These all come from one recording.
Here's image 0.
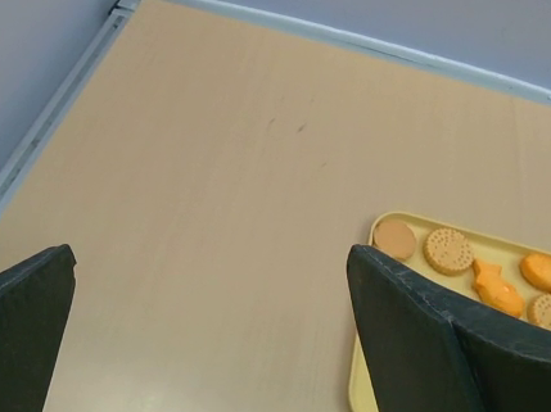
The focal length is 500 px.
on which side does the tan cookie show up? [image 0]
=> Right.
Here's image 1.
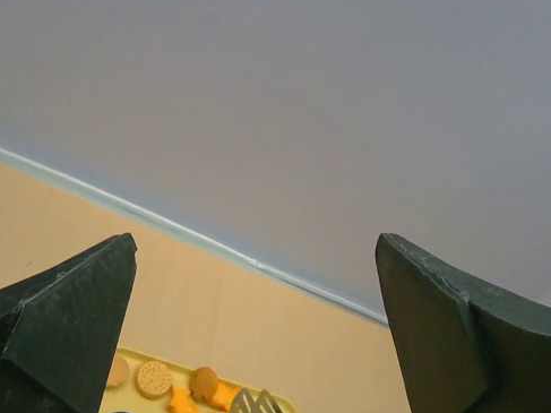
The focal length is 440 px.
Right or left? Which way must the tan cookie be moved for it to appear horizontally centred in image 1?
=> Right.
